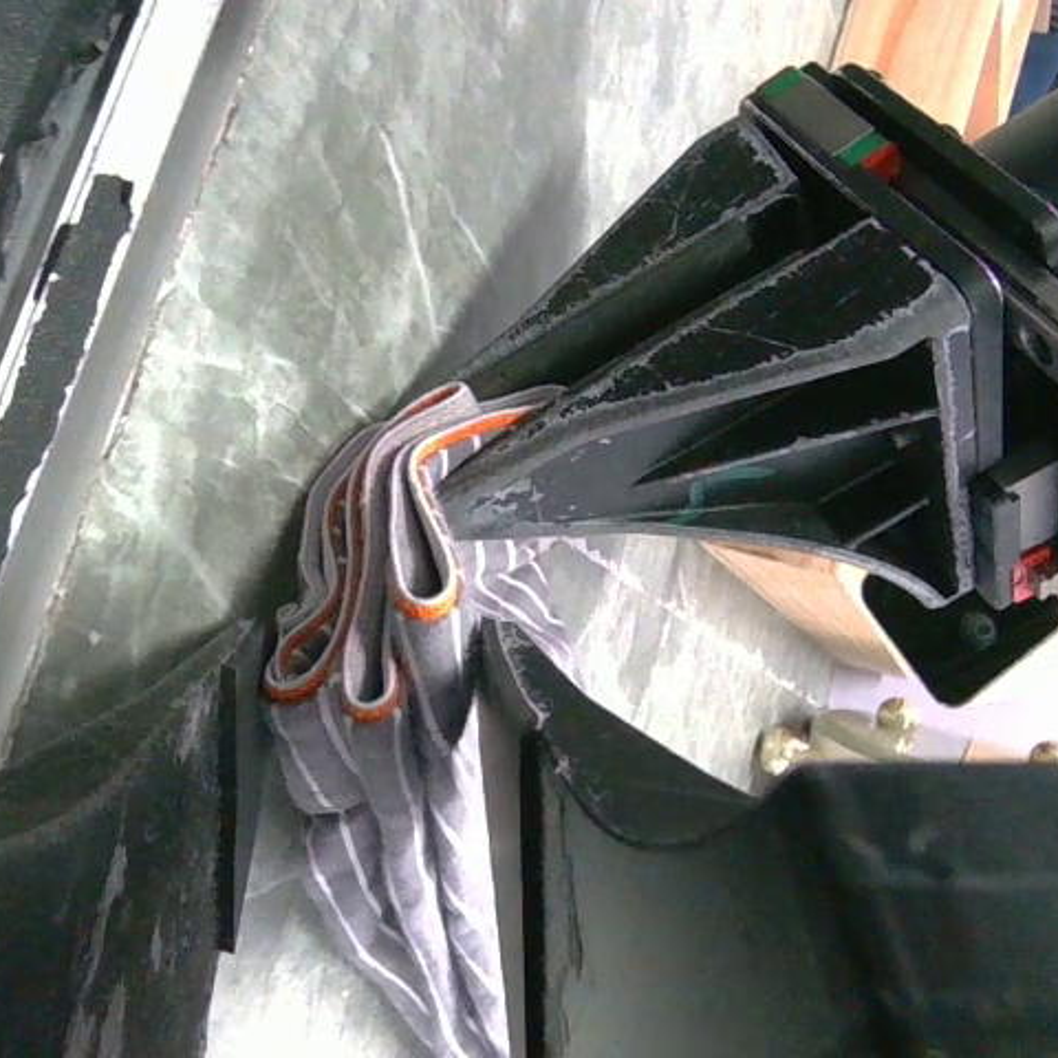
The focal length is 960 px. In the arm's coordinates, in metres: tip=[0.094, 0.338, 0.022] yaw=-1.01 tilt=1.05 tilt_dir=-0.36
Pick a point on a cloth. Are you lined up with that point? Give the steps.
Cloth: pixel (371, 693)
Going straight down, the gripper lands at: (375, 644)
Offset right in the image ≈ -0.010 m
Offset up in the image ≈ -0.002 m
Image right, in the arm's axes = (cos(yaw), sin(yaw)) = (cos(-1.01), sin(-1.01)) = (0.532, -0.847)
Image up, in the arm's axes = (-sin(yaw), cos(yaw)) = (0.847, 0.532)
Move = offset right × image right + offset up × image up = -0.010 × (0.532, -0.847) + (-0.002) × (0.847, 0.532) = (-0.007, 0.007) m
Target = tip + move = (0.094, 0.338) + (-0.007, 0.007) = (0.087, 0.345) m
Length of the move = √((-0.007)² + 0.007²) = 0.010 m
Lined up (within 0.02 m)? 0.010 < 0.02, so yes
